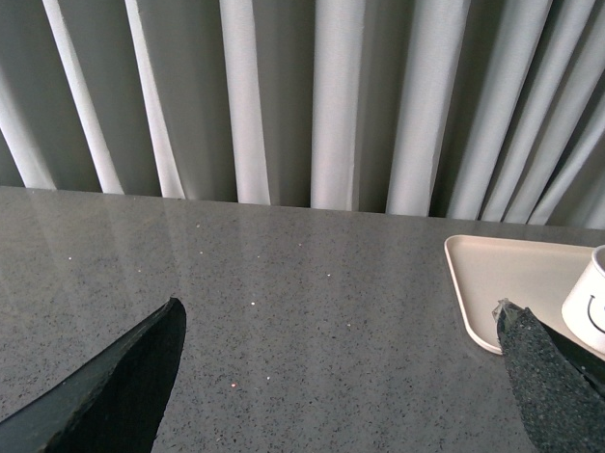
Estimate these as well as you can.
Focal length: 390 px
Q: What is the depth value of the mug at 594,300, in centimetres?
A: 39.0 centimetres
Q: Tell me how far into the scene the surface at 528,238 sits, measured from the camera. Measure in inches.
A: 23.6 inches
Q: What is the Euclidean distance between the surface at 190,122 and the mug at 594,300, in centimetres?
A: 58.2 centimetres
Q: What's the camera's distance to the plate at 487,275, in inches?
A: 20.1 inches
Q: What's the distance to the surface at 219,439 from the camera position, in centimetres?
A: 31.4 centimetres
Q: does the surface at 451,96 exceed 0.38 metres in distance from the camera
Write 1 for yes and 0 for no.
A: 1
